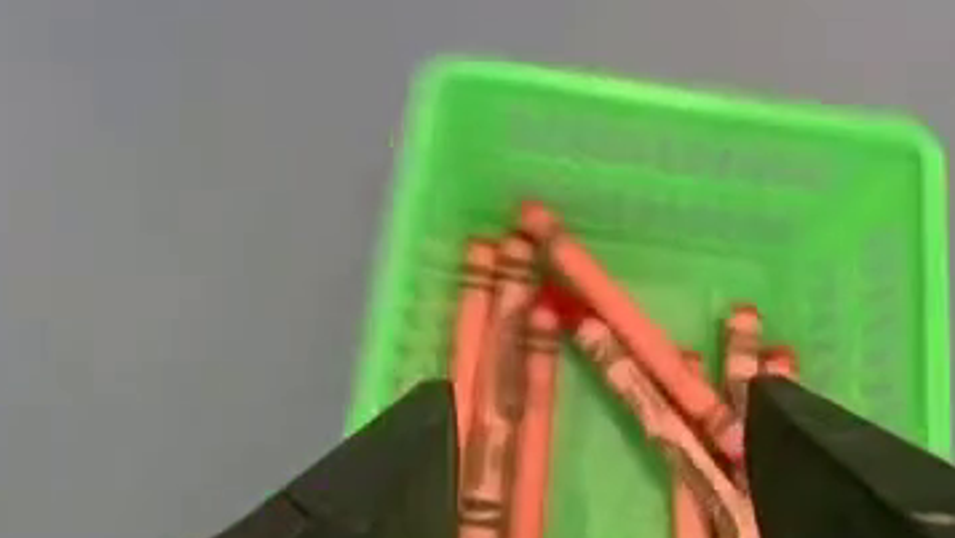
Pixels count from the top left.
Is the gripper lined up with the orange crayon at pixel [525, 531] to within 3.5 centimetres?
No.

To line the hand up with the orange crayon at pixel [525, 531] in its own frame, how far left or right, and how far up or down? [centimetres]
Left: 0.9 centimetres and down: 6.6 centimetres.

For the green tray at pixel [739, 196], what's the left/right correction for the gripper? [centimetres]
Right: 4.3 centimetres.

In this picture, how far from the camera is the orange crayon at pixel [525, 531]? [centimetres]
19.8 centimetres.

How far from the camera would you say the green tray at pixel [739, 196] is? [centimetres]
21.2 centimetres.

